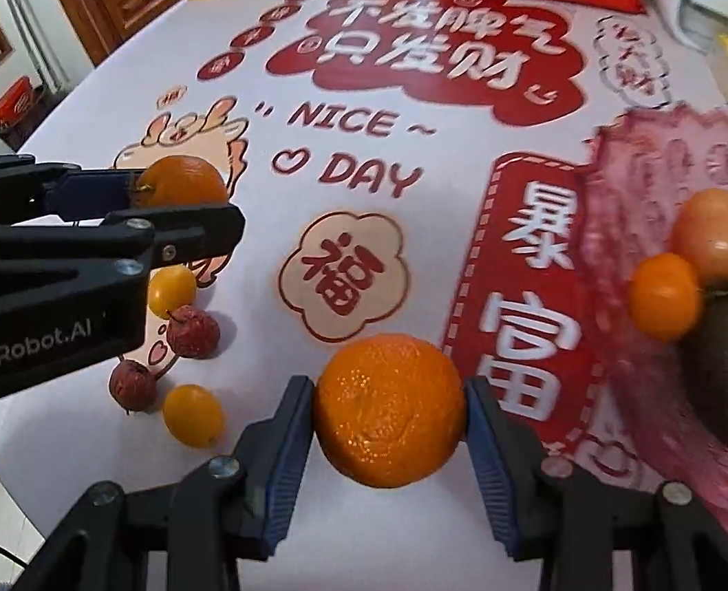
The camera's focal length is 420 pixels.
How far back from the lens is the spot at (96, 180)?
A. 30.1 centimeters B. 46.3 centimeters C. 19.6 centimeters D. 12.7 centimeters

D

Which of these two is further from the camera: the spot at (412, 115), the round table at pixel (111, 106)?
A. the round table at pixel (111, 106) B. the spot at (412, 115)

A

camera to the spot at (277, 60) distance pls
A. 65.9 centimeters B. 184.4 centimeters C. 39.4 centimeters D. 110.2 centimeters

C

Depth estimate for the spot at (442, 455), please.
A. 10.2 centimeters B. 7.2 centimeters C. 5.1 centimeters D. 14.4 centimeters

A

